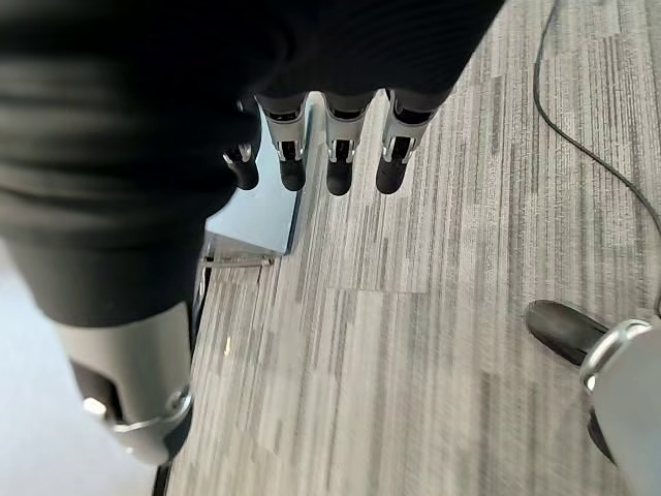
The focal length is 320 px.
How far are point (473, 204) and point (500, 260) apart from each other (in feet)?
0.413

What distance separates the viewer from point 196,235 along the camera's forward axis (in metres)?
0.071

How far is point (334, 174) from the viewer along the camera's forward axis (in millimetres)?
194

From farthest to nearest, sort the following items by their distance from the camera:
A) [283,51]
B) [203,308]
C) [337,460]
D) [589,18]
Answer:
[203,308] > [337,460] > [589,18] > [283,51]

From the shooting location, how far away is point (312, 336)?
0.881m

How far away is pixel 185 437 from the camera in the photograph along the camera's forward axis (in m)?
0.091

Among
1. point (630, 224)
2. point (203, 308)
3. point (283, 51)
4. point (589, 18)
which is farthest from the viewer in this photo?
point (203, 308)

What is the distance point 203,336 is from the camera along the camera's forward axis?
1.322 meters

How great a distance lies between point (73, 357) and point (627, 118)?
0.727 m

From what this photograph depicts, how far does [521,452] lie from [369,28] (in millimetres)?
632

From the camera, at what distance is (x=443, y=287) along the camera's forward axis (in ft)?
2.113

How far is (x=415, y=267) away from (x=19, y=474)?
1.285 m

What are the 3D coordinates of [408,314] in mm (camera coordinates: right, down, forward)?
(195, 108, 687)

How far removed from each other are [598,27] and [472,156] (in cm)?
28.1

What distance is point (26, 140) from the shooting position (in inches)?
1.82

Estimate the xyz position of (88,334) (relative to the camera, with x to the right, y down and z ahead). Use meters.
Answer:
(-0.042, 0.013, 0.061)

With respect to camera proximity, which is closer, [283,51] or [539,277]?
[283,51]

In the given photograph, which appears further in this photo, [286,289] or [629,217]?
[286,289]

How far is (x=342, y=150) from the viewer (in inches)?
6.89

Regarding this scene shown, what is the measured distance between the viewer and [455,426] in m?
0.580

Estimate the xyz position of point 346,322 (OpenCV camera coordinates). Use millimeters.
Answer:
(76, 147, 805)

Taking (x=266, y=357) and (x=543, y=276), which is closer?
(x=543, y=276)

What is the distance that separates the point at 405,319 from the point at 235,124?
2.207 feet
